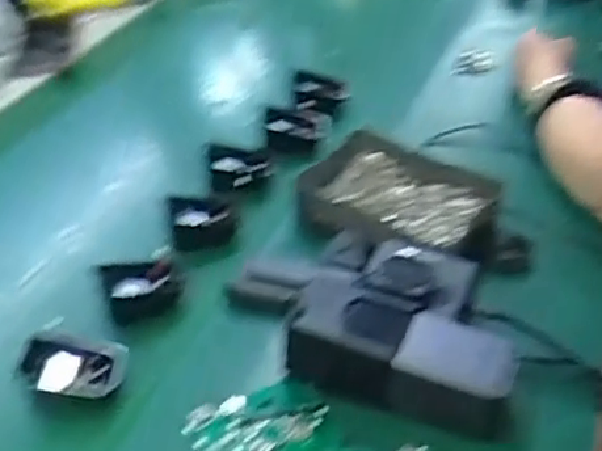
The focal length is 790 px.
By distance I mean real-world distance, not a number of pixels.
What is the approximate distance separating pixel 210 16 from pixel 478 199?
1.961 feet

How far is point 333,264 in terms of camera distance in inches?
25.85

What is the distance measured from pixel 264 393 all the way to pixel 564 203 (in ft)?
1.16

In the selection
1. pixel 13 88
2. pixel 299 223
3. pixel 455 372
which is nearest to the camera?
pixel 455 372

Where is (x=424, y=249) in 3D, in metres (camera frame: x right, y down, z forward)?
(0.098, 0.019, 0.629)

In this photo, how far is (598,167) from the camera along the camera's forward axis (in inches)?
29.94

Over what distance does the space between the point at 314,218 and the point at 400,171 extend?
12.2 cm

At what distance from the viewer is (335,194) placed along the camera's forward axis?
721mm

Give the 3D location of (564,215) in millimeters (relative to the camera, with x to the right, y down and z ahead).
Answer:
(244, -9, 727)

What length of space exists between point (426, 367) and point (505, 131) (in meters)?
0.40

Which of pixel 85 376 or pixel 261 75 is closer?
pixel 85 376

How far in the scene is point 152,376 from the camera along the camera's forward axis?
595 mm

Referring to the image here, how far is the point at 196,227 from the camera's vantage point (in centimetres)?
70.4

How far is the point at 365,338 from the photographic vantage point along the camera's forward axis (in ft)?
1.78

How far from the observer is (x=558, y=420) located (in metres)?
0.56

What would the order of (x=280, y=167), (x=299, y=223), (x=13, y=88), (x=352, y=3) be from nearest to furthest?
(x=299, y=223), (x=280, y=167), (x=13, y=88), (x=352, y=3)

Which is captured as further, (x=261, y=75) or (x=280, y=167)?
(x=261, y=75)

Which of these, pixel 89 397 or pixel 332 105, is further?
pixel 332 105

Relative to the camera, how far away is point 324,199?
2.322 feet

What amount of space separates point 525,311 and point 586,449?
0.11 m

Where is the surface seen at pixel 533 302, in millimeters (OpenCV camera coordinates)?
(188, 62, 638)

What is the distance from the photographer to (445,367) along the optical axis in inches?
20.74

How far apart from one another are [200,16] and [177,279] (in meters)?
0.61
